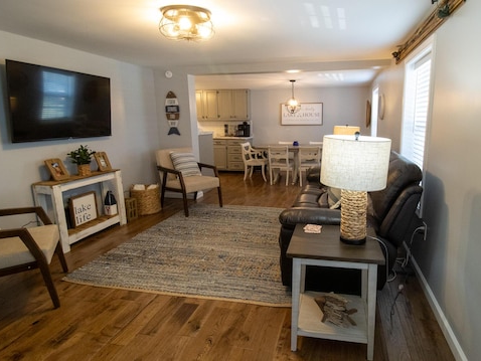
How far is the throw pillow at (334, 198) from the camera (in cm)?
274.2
